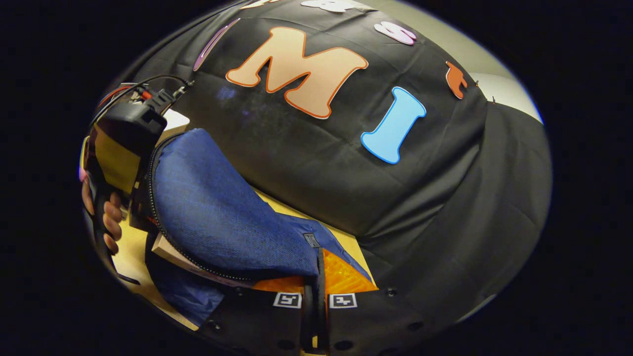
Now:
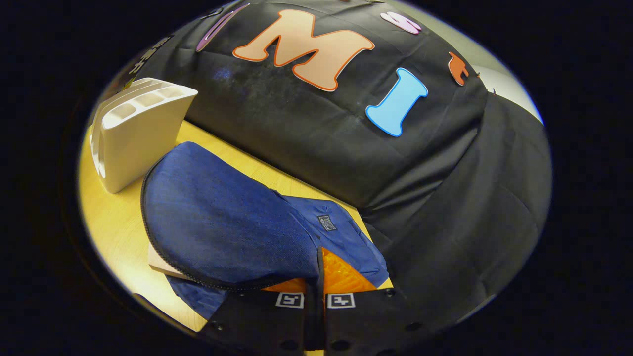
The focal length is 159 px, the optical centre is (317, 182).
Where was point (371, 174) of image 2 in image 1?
[368, 203]
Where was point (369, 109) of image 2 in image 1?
[364, 136]
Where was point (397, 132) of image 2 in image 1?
[395, 159]
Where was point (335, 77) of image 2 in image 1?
[328, 103]
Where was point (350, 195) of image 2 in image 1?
[348, 223]
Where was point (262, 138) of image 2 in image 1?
[257, 168]
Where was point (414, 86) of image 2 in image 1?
[411, 106]
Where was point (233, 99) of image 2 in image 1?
[228, 127]
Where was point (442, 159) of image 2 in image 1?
[443, 181]
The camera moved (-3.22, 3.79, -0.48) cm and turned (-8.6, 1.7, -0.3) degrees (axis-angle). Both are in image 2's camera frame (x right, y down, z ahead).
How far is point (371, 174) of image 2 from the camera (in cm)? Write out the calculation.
In image 1: (368, 203)
Lens distortion: small
Without the rotation = (368, 203) rotated by (8.6, -1.7, 0.3) degrees = (362, 179)
Parallax in x = 362 - 371 = -9 px, too small to triangulate
Depth by eye: about 58.1 cm
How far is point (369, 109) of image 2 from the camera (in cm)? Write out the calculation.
In image 1: (364, 136)
Lens distortion: too large to triangulate
Depth by eye: about 45.4 cm
